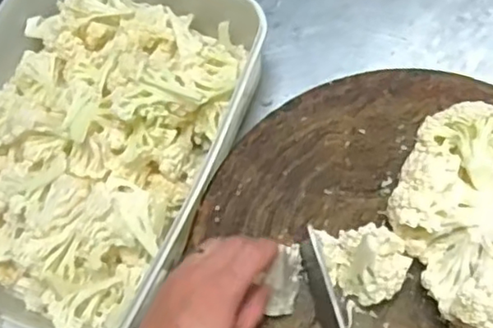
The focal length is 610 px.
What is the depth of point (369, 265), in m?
0.51
